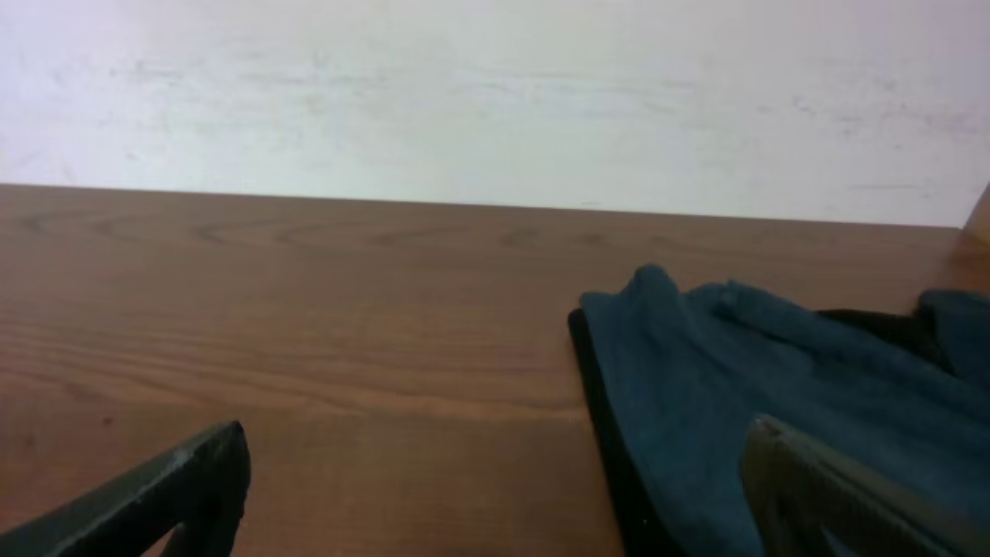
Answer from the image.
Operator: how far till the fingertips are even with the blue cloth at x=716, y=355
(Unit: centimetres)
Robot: 23.0 centimetres.
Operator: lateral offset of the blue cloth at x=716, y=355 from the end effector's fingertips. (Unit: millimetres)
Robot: Right 160 millimetres.
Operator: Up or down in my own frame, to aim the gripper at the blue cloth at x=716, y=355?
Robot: Down.
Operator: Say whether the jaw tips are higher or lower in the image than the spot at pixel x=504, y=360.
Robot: Lower.
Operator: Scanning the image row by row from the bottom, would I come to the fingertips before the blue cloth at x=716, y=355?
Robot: Yes.
